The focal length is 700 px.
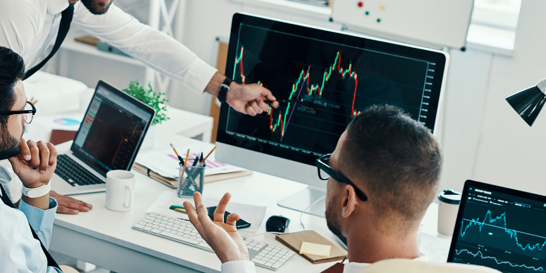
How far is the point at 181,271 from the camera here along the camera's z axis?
1.66 m

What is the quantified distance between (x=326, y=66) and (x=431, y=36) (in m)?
1.71

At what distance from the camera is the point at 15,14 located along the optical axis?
70.1 inches

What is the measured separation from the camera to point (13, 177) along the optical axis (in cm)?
170

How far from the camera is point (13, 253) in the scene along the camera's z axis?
3.94 ft

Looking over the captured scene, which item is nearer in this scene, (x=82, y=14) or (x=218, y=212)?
(x=218, y=212)

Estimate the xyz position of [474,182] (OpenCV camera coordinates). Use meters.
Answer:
(0.46, 0.10, 1.58)

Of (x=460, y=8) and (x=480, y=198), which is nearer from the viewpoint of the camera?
(x=480, y=198)

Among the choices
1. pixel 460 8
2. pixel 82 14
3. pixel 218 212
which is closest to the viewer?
pixel 218 212

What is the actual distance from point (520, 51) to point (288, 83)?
2034 millimetres

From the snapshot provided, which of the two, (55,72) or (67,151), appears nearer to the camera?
(67,151)

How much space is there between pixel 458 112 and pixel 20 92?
2.81 meters

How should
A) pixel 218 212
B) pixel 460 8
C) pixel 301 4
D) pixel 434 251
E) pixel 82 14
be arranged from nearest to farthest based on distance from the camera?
pixel 218 212
pixel 434 251
pixel 82 14
pixel 460 8
pixel 301 4

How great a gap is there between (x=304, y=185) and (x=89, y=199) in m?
0.68

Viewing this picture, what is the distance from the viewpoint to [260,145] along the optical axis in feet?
6.71

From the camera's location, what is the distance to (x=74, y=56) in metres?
4.66

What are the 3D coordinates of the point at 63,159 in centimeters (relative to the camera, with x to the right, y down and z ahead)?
(-65, 7, 216)

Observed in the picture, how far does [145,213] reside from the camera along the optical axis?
6.09 ft

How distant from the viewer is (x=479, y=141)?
374 centimetres

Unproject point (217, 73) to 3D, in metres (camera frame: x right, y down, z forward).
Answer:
(-0.18, -0.20, 2.21)

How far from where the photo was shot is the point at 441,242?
1.87 metres

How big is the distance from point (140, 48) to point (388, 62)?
90cm

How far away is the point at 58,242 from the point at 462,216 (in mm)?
1018
